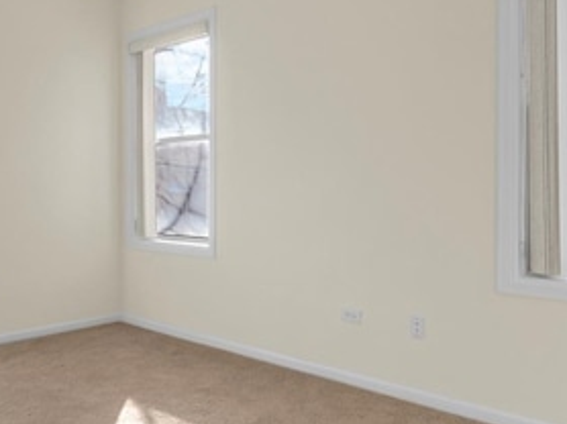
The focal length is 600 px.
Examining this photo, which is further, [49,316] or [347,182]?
[49,316]

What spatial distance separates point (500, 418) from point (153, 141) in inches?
124

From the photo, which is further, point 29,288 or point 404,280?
point 29,288

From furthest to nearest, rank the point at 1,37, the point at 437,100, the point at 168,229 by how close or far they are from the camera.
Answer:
the point at 168,229
the point at 1,37
the point at 437,100

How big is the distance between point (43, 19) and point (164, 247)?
2036 mm

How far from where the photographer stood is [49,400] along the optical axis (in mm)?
3117

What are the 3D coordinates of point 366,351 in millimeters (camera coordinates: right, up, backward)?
(434, -802, -3684)

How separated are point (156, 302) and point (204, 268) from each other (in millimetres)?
639

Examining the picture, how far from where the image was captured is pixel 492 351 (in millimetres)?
3283

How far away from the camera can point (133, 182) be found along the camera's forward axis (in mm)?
4951

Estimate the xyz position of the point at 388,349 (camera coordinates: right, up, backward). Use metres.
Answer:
(0.54, -0.77, -3.61)

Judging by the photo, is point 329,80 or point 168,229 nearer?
point 329,80

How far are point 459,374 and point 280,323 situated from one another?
1.12m

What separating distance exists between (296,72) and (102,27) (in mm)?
1949

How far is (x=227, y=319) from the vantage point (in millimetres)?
4321

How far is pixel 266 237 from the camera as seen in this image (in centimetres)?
410

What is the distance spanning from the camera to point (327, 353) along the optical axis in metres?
3.84

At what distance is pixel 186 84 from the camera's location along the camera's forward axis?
4677 mm

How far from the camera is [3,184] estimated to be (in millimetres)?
4141

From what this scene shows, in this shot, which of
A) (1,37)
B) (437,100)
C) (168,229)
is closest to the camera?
(437,100)

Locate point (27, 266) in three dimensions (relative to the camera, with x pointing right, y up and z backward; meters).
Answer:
(-1.97, -0.42, -4.32)

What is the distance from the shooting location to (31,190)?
14.2 feet

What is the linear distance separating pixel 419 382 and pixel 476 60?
5.59ft
